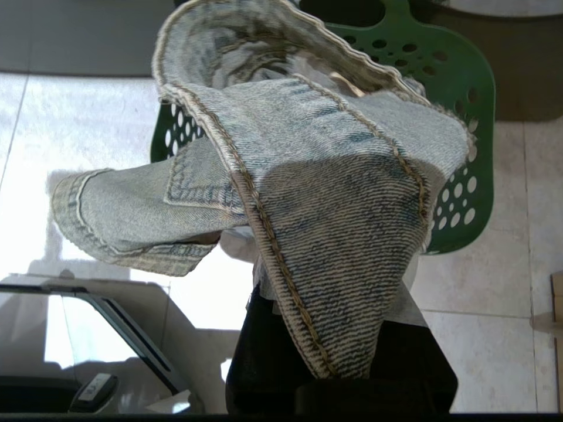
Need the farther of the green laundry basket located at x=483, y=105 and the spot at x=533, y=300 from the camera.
the spot at x=533, y=300
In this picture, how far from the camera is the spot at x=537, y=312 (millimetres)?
691 millimetres
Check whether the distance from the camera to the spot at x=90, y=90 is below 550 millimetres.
no
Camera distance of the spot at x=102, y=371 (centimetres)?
42.4 centimetres
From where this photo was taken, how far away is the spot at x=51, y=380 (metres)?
0.420 metres
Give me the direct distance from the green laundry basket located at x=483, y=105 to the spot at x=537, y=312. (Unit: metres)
0.447 metres
